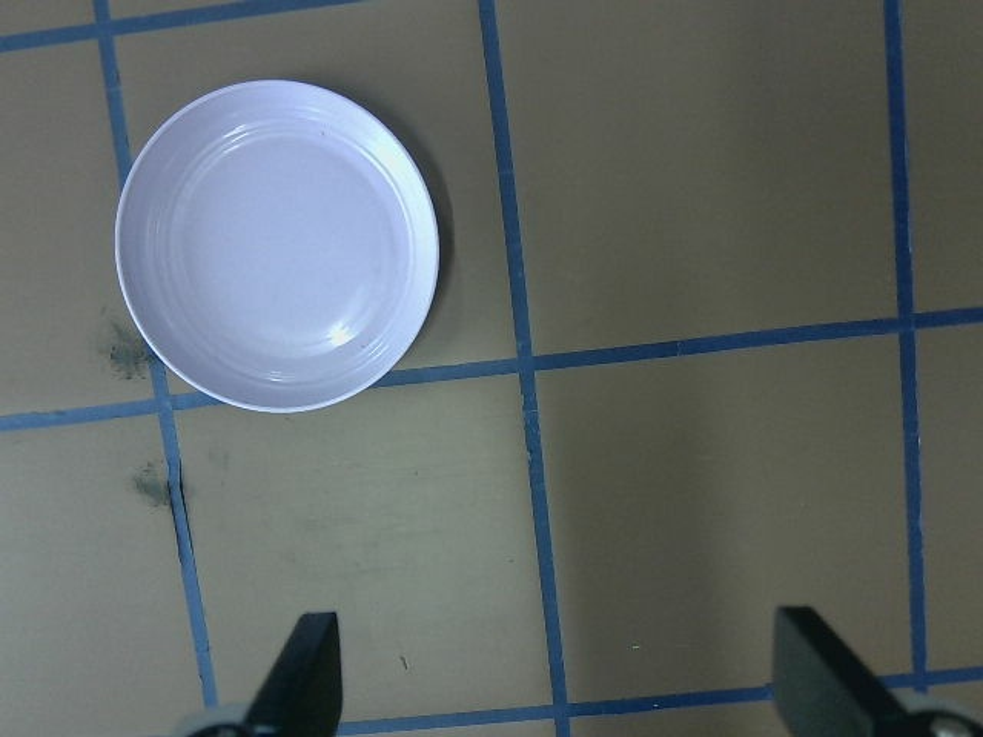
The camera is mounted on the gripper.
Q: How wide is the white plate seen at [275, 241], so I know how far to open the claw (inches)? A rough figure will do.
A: 8in
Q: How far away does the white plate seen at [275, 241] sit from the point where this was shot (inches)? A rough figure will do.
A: 18in
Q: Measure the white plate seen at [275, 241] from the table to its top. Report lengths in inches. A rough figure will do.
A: 1in
